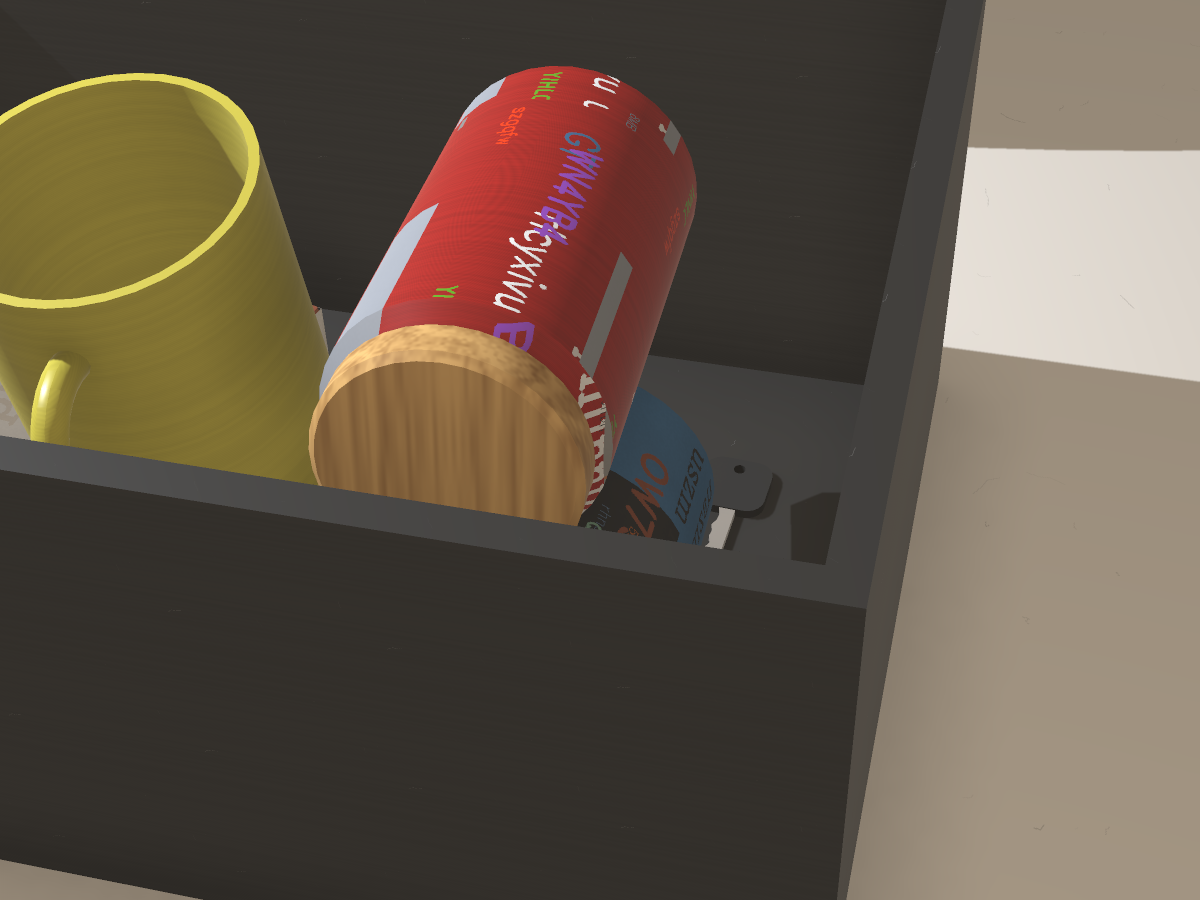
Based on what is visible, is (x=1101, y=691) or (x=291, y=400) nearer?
(x=291, y=400)

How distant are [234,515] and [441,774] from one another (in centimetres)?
9.5

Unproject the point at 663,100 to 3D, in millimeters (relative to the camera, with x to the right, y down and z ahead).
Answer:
(21, -113, 660)

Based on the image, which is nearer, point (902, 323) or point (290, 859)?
point (902, 323)

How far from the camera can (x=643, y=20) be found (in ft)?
2.101

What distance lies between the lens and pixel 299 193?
72.5 centimetres

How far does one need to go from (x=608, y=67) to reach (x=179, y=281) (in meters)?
0.189

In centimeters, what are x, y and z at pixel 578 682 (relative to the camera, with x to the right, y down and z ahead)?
(-0.5, 5.4, 47.2)

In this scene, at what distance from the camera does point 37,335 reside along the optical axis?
1.737ft

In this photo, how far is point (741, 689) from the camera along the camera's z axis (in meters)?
0.460

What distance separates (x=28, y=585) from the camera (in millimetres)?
497

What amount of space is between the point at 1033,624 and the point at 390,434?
0.814ft

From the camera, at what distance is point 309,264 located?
0.748 metres

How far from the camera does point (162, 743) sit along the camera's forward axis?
53.1 cm

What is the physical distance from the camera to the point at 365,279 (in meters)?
0.746

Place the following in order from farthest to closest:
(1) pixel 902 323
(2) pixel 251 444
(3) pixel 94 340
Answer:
(2) pixel 251 444, (3) pixel 94 340, (1) pixel 902 323

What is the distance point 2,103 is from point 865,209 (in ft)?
1.012
